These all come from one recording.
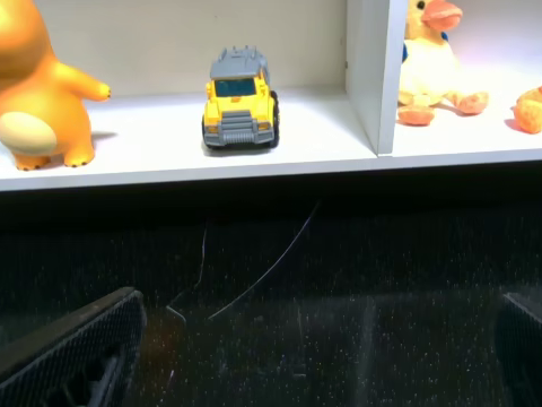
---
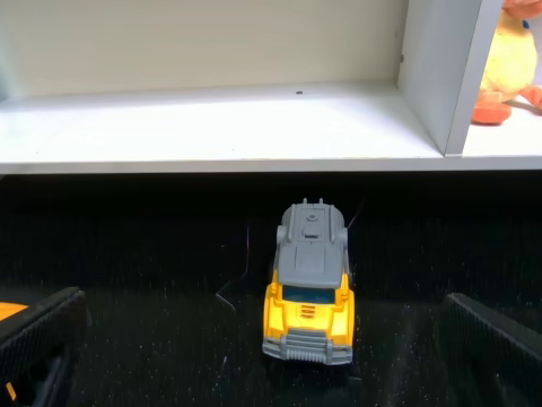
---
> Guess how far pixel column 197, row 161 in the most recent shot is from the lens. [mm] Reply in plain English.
About 306 mm from the camera.
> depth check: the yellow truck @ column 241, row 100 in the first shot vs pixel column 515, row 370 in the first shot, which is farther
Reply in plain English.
Farther: the yellow truck @ column 241, row 100 in the first shot
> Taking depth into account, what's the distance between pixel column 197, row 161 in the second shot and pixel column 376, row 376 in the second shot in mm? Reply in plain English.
Estimated: 208 mm.
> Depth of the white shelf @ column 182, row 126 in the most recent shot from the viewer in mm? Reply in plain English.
Around 367 mm.
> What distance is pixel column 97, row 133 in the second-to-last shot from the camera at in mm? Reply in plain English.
It's about 374 mm away.
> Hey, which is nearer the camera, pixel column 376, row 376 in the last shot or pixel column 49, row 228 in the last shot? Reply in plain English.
It looks like pixel column 376, row 376 in the last shot is nearer.
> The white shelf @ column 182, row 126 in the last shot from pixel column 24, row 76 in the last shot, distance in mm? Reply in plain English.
Roughly 279 mm in a straight line.
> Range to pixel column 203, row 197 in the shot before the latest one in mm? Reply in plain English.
437 mm or so.
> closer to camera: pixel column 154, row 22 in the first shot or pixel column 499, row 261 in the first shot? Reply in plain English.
That's pixel column 499, row 261 in the first shot.
